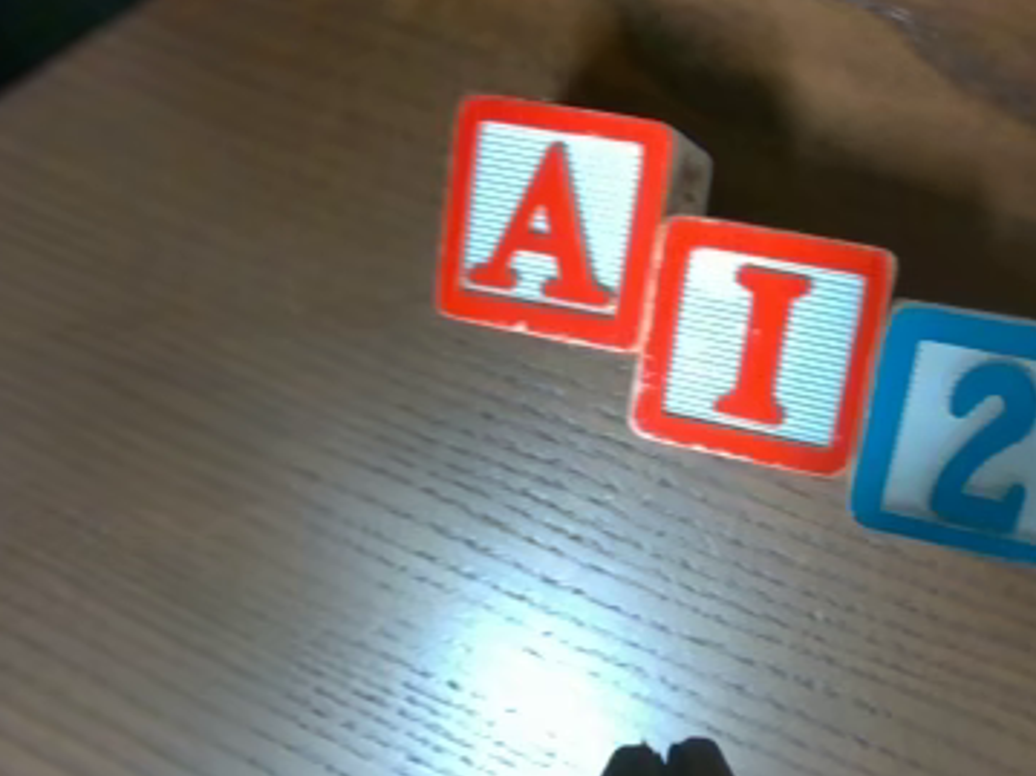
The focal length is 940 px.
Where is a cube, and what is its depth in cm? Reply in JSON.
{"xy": [766, 298], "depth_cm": 11.9}
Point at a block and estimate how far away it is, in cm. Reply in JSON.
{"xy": [575, 177], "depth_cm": 12.2}
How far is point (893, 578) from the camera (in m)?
0.153
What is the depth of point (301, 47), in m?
0.158
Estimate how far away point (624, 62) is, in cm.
14.7
